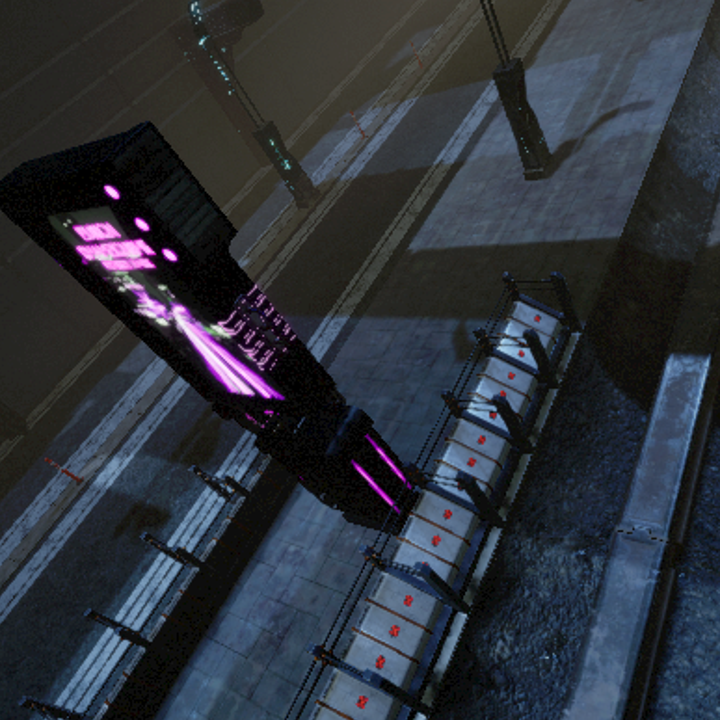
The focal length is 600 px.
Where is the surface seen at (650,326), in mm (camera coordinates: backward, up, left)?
(-9823, 585, -5106)

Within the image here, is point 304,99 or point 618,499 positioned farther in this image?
point 304,99

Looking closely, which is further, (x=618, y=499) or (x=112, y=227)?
(x=618, y=499)

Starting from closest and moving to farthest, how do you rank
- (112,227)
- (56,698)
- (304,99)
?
(112,227) → (56,698) → (304,99)

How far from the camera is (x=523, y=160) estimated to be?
1295 cm

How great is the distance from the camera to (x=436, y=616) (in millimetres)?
7209

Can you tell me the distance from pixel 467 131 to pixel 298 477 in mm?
12226

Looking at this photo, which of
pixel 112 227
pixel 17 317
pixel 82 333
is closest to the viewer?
pixel 112 227

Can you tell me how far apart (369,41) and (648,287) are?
2126cm

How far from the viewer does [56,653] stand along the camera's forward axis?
10.6m

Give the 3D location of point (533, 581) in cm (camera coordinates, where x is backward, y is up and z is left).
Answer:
(-768, -299, -236)

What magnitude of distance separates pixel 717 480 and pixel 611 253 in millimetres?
4479

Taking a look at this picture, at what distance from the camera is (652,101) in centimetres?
1301

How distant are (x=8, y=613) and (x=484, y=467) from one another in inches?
380

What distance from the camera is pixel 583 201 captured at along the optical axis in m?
11.8

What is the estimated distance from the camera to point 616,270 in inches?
403

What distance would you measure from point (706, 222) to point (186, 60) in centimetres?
1710

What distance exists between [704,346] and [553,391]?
7.81 feet

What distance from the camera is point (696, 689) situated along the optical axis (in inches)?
248

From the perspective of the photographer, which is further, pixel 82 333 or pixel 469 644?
pixel 82 333

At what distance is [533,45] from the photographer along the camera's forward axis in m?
18.5

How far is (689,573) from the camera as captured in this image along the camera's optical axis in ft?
23.4

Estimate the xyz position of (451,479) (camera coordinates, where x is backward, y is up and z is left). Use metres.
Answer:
(-7.33, -1.50, -1.18)
